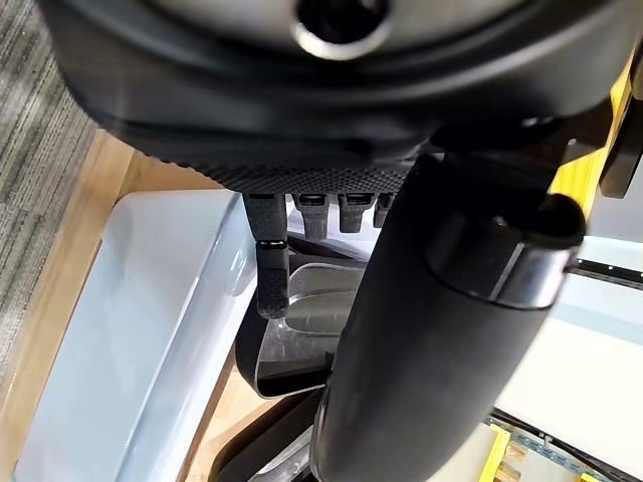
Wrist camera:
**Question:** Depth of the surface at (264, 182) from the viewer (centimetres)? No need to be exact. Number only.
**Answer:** 9

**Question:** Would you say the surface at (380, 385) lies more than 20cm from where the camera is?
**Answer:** no

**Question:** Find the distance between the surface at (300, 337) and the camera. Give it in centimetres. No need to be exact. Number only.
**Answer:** 33

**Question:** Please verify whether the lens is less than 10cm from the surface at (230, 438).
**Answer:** no

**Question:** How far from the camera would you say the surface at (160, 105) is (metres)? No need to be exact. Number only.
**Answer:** 0.05

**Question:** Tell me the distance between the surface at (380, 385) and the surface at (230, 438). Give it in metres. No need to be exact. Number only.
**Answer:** 0.30

